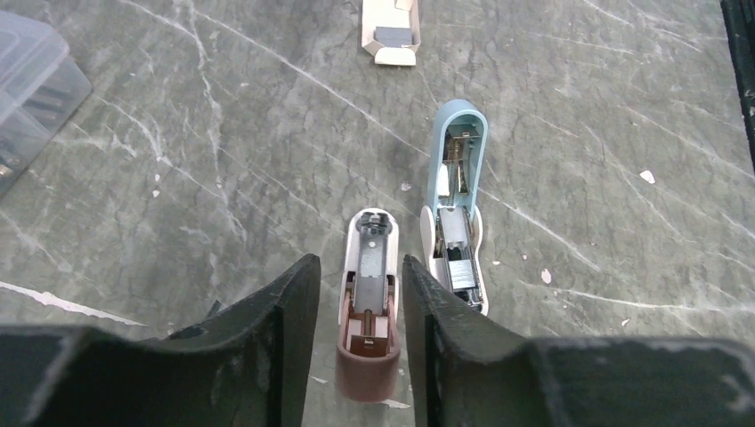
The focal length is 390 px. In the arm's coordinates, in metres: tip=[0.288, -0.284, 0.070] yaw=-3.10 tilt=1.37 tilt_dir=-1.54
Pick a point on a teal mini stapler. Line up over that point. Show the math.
Teal mini stapler: pixel (449, 217)
Going straight down, the gripper lands at: (360, 289)
Error right in the image ≈ 0.046 m
Error up in the image ≈ 0.039 m
Image right, in the arm's axes = (cos(yaw), sin(yaw)) = (cos(-3.10), sin(-3.10)) = (-0.999, -0.042)
Image up, in the arm's axes = (-sin(yaw), cos(yaw)) = (0.042, -0.999)
Move = error right · image right + error up · image up = 0.046 · (-0.999, -0.042) + 0.039 · (0.042, -0.999) = (-0.044, -0.041) m
Goal = tip + move = (0.288, -0.284) + (-0.044, -0.041) = (0.244, -0.325) m
Distance to move = √((-0.044)² + (-0.041)²) = 0.060 m
Lined up before the move (within 0.02 m)? 0.060 ≥ 0.02, so no
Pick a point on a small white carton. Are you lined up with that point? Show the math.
Small white carton: pixel (381, 31)
Going straight down, the gripper lands at: (360, 289)
Error right in the image ≈ 0.010 m
Error up in the image ≈ 0.198 m
Image right, in the arm's axes = (cos(yaw), sin(yaw)) = (cos(-3.10), sin(-3.10)) = (-0.999, -0.042)
Image up, in the arm's axes = (-sin(yaw), cos(yaw)) = (0.042, -0.999)
Move = error right · image right + error up · image up = 0.010 · (-0.999, -0.042) + 0.198 · (0.042, -0.999) = (-0.002, -0.198) m
Goal = tip + move = (0.288, -0.284) + (-0.002, -0.198) = (0.286, -0.482) m
Distance to move = √((-0.002)² + (-0.198)²) = 0.198 m
Lined up (within 0.02 m)? 0.198 ≥ 0.02, so no
